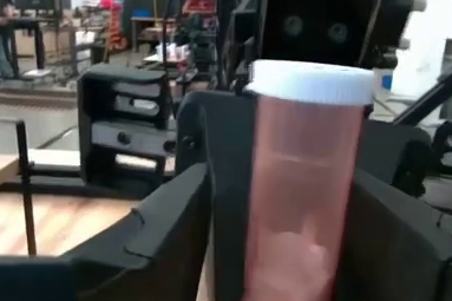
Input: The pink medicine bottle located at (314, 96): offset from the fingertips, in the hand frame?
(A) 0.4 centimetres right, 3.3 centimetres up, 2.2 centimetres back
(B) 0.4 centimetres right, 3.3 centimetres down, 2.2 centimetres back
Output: A
